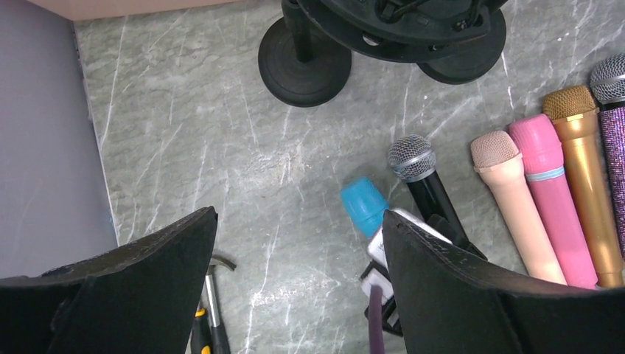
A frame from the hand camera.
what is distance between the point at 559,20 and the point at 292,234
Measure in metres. 0.410 metres.
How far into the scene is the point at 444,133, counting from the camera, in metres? 0.382 metres.
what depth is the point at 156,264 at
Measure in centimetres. 9.2 centimetres.
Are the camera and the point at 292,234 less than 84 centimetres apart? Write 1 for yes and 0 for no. 1
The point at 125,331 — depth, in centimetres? 7.7 centimetres.
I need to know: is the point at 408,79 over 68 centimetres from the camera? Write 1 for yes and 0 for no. 0
